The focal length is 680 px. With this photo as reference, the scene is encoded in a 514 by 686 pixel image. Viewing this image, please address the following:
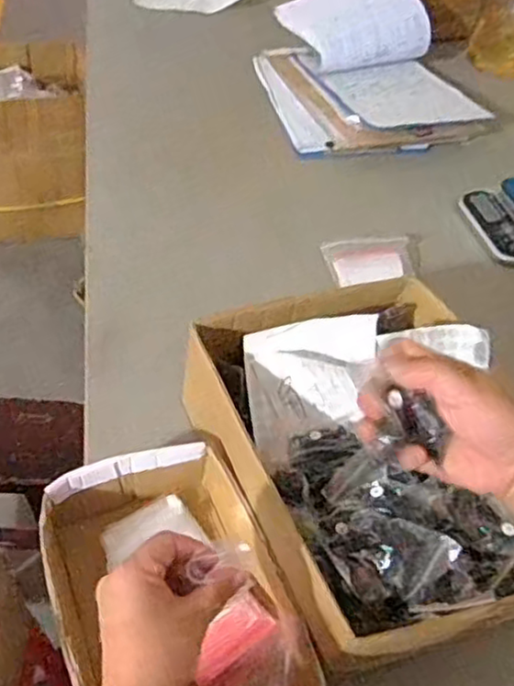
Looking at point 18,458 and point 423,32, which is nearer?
point 18,458

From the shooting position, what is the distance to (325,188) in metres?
1.073

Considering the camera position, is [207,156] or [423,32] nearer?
[207,156]

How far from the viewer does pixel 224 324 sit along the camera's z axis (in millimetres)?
658

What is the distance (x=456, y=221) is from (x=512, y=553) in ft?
1.900

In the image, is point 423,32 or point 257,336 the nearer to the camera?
point 257,336

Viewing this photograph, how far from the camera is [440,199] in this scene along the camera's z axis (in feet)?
3.460

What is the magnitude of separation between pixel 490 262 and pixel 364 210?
192mm

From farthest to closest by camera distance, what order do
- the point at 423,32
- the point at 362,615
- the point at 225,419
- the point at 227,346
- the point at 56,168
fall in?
the point at 56,168, the point at 423,32, the point at 227,346, the point at 225,419, the point at 362,615

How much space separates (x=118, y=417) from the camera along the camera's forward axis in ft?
2.353

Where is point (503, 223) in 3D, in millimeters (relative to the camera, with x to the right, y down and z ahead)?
(333, -163, 999)

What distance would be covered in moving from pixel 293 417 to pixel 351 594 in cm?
18.2

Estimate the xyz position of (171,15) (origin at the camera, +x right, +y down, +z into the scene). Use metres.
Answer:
(-0.193, -0.710, 1.475)

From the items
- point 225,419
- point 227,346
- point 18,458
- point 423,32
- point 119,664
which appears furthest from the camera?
point 423,32

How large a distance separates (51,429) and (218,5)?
36.70 inches

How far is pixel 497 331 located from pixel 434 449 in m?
0.554

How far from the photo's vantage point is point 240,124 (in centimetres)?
115.8

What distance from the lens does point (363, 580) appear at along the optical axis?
52.8cm

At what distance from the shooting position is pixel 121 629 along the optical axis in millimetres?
398

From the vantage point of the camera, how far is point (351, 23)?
1197 mm

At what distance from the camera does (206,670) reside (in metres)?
0.525

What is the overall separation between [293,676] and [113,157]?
2.528 ft

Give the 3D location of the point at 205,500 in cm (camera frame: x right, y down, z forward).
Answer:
(-5.3, 15.3, 65.1)
